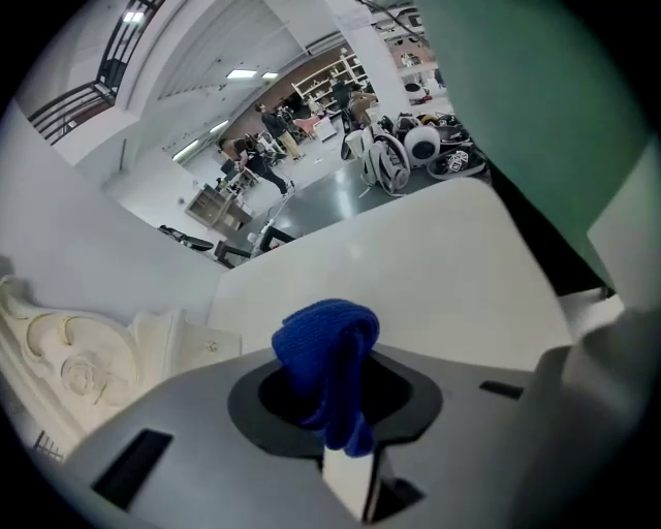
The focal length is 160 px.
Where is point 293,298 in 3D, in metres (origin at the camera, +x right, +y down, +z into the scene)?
(-0.041, 0.038, 0.172)

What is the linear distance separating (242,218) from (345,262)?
3.869 metres

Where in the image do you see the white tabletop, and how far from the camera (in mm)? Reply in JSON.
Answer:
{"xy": [414, 279], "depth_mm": 115}

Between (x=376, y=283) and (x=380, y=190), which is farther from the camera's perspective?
(x=380, y=190)

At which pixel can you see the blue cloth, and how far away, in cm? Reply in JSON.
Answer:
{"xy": [327, 366], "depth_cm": 6.8}

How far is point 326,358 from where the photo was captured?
2.67 inches

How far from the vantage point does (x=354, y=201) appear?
147.8cm

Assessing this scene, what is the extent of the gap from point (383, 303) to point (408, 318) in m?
0.023

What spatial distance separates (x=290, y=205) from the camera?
2185mm

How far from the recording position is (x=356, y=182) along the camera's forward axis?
165.0cm

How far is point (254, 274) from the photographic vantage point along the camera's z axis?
0.788ft

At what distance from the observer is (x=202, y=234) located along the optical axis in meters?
2.638

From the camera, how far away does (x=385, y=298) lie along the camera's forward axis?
0.121 metres

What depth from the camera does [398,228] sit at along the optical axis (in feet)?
0.468

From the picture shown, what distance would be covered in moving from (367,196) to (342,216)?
1.024 ft

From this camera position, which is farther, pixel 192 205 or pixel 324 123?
pixel 324 123

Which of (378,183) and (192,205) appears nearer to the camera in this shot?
(378,183)

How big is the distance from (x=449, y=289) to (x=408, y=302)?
0.107ft

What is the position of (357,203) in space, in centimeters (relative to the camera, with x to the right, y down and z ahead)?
(26.9, -60.0, 144.8)
